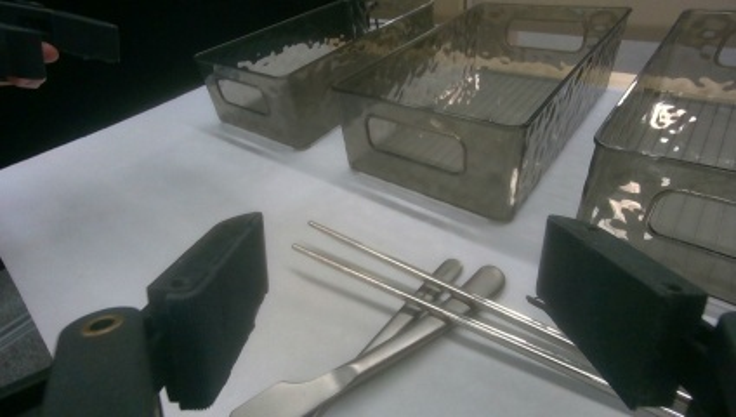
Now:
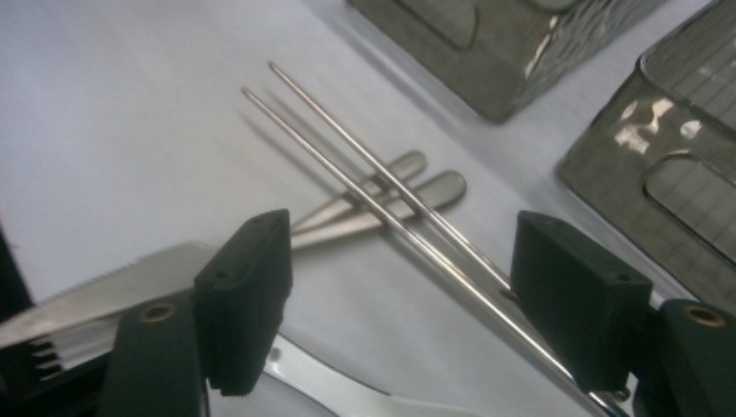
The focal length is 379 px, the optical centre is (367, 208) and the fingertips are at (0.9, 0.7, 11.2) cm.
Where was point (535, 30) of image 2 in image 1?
[512, 142]
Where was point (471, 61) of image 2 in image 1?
[469, 180]
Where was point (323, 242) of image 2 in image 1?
[399, 355]
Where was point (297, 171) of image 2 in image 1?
[354, 300]
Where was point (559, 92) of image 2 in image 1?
[544, 188]
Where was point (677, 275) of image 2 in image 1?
[724, 297]
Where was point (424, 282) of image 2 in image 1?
[503, 368]
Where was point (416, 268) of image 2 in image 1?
[491, 355]
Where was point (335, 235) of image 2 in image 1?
[408, 345]
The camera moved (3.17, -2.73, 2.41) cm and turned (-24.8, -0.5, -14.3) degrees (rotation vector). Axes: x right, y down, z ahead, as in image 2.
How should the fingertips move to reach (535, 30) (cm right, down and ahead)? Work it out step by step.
Match in image 1: (512, 142)
Lens distortion: small
Corrected for the turn = (512, 142) rotated by (24.8, 0.5, 14.3) degrees = (577, -3)
Shift in x = 577 − 535 = 42 px
Pixels from centre = 577 − 367 = 210 px
Depth = (focal length × move right − pixels from centre × move ahead) ÷ shift = (379 × 3.17 − 210 × 2.41) ÷ 42 = (1201.43 − 506.1) ÷ 42 = 695.33 ÷ 42 = 16.6 cm
Right of the camera = (x − centre x) × depth ÷ focal length = (535 − 367) × 16.6 ÷ 379 = 7.4 cm
Down from the camera = (y − centre y) × depth ÷ focal length = (30 − 208) × 16.6 ÷ 379 = -7.8 cm
From the fingertips = (right, down, depth) − fingertips = (7.4, -7.8, 16.6) − (0.9, 0.7, 11.2) = (6.5, -8.5, 5.4) cm
Between the fingers? no
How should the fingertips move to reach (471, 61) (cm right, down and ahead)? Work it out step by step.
Match in image 1: (469, 180)
Lens distortion: small
Corrected for the turn = (469, 180) rotated by (24.8, 0.5, 14.3) degrees = (512, 32)
Shift in x = 512 − 471 = 41 px
Pixels from centre = 512 − 367 = 145 px
Depth = (focal length × move right − pixels from centre × move ahead) ÷ shift = (379 × 3.17 − 145 × 2.41) ÷ 41 = (1201.43 − 349.45) ÷ 41 = 851.98 ÷ 41 = 20.8 cm
Right of the camera = (x − centre x) × depth ÷ focal length = (471 − 367) × 20.8 ÷ 379 = 5.7 cm
Down from the camera = (y − centre y) × depth ÷ focal length = (61 − 208) × 20.8 ÷ 379 = -8.1 cm
From the fingertips = (right, down, depth) − fingertips = (5.7, -8.1, 20.8) − (0.9, 0.7, 11.2) = (4.8, -8.8, 9.6) cm
Between the fingers? no
